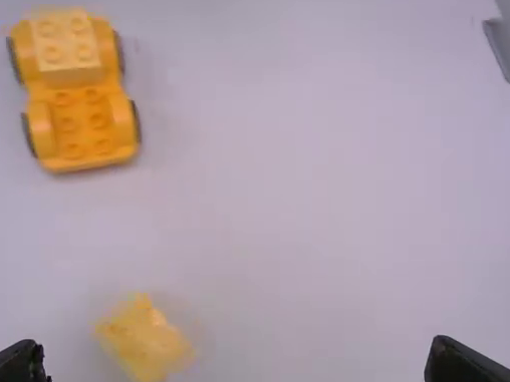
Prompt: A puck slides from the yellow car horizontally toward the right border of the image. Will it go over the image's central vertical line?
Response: yes

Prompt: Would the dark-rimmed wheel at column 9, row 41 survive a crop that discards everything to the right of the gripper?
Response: yes

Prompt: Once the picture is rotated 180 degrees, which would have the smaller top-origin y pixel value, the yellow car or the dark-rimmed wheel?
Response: the yellow car

